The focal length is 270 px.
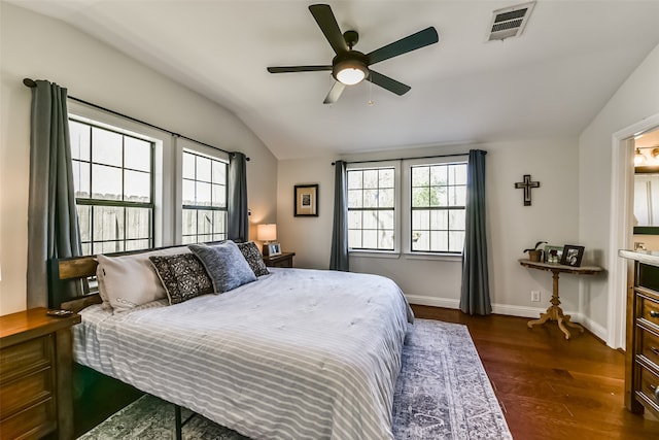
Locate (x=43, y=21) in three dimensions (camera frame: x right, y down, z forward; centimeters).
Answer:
(-205, -143, 194)

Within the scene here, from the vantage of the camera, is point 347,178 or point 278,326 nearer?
point 278,326

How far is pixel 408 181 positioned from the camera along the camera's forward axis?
4.19 m

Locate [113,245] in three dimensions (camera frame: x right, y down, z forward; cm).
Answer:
(-197, 23, 247)

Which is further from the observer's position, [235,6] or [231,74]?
[231,74]

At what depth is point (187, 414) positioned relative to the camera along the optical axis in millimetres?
1879

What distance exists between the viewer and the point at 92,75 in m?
2.22

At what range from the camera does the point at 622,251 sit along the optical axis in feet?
5.93

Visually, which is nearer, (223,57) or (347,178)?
(223,57)

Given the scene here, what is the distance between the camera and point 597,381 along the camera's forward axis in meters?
2.19

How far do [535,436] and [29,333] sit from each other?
2.94m

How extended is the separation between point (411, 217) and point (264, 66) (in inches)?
113

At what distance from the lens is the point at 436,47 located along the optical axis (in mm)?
2395

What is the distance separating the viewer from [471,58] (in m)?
2.54

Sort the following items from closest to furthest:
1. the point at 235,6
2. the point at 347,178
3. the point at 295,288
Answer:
the point at 235,6, the point at 295,288, the point at 347,178

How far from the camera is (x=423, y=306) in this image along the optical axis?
4059 mm

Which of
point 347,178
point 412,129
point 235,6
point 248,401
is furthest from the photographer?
point 347,178

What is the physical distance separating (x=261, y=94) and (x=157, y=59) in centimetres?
107

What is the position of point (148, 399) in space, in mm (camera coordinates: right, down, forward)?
(-1349, 1338, 2020)

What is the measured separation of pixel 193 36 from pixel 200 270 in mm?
1961

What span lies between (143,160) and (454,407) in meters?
3.46

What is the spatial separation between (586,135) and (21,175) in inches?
216

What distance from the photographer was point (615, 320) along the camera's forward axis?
2750mm
